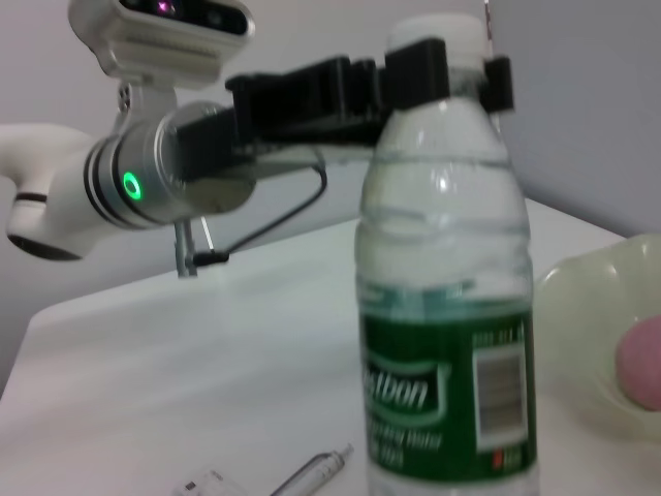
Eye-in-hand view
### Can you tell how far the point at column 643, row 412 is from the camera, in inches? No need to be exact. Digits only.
14

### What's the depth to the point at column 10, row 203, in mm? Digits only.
700

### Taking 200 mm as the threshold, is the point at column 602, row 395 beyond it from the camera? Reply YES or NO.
YES

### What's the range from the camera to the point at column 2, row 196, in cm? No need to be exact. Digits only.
70

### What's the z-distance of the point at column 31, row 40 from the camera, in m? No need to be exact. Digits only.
0.66

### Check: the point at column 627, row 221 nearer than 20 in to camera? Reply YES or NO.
NO

